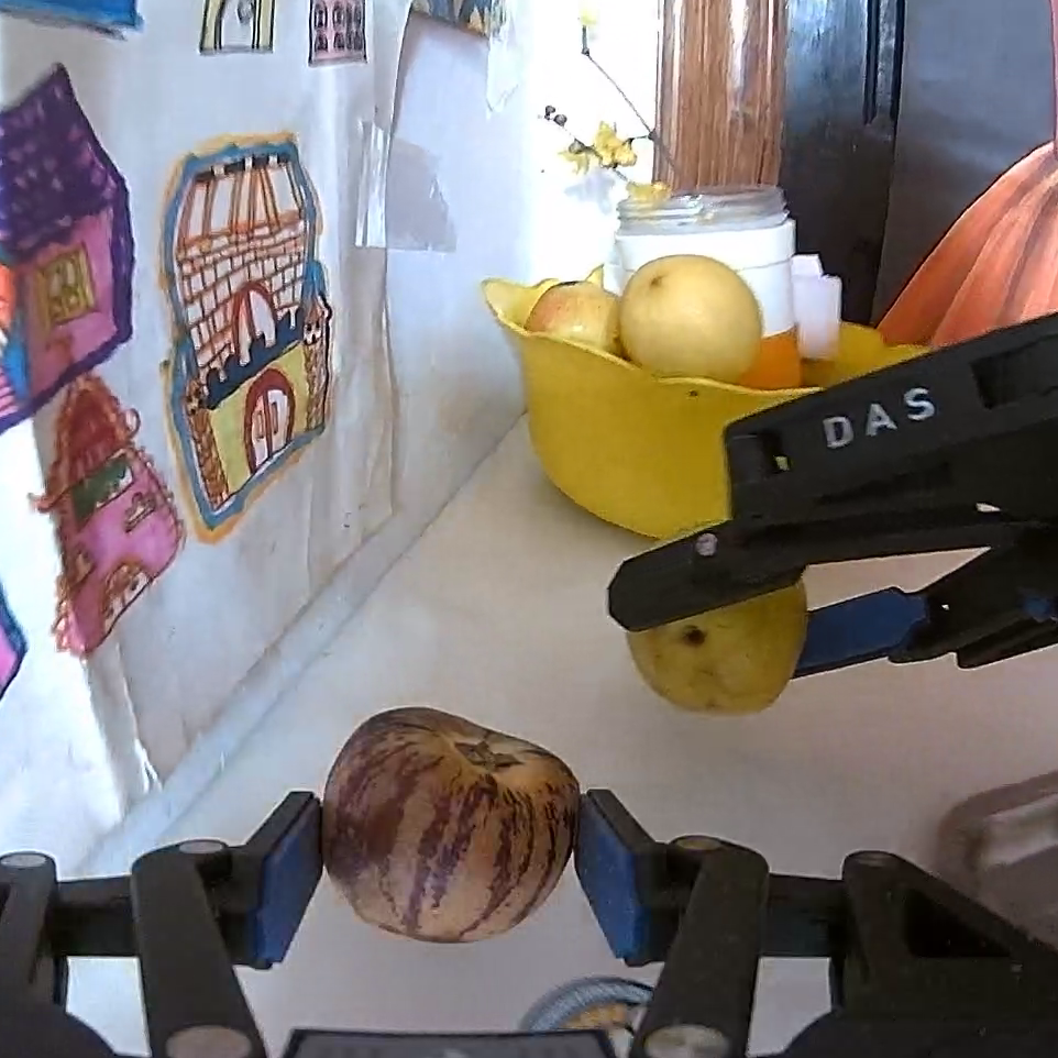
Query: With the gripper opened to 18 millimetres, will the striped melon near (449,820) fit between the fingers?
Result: No
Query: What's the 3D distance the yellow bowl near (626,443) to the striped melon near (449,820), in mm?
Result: Approximately 237 millimetres
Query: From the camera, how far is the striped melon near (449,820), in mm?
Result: Approximately 125 millimetres
